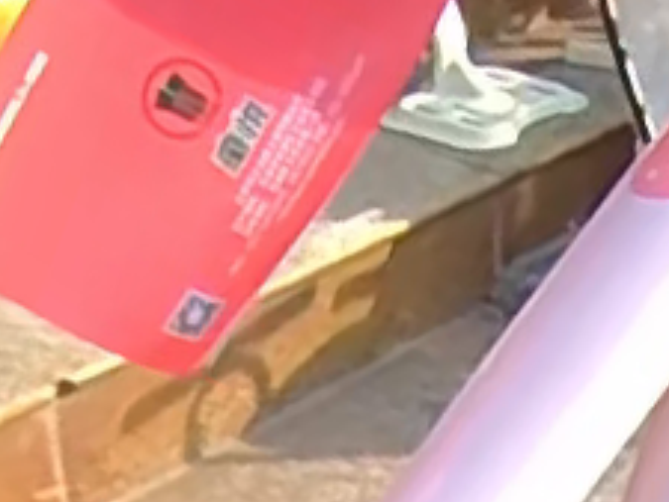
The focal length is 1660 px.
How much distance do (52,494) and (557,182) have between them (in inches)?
24.86

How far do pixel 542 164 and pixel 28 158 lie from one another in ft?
4.322

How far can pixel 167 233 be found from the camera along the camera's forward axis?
0.455 metres

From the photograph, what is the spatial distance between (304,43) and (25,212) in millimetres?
88

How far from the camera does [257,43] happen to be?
1.509 feet

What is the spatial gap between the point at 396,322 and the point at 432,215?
12.0 cm

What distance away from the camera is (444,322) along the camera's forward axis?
1.753m

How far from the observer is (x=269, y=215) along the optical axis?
45.9 centimetres

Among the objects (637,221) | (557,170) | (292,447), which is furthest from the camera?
(557,170)

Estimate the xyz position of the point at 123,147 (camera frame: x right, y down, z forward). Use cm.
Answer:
(-5.7, -2.8, 45.6)

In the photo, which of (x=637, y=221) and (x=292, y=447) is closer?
(x=637, y=221)

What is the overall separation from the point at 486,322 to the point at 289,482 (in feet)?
1.144

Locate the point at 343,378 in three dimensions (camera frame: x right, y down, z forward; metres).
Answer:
(0.009, 0.128, 1.668)

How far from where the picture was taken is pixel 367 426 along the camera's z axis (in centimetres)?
160.2

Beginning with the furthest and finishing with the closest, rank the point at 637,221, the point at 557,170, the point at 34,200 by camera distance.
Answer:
the point at 557,170, the point at 34,200, the point at 637,221

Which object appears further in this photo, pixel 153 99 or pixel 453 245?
pixel 453 245

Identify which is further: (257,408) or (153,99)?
(257,408)

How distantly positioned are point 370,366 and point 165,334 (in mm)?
1244

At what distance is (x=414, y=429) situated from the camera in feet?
5.220

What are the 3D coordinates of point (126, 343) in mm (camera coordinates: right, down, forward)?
(-56, 25, 452)

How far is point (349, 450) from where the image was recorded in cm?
156.9

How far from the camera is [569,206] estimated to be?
1.775 m

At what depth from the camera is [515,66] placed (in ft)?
6.329
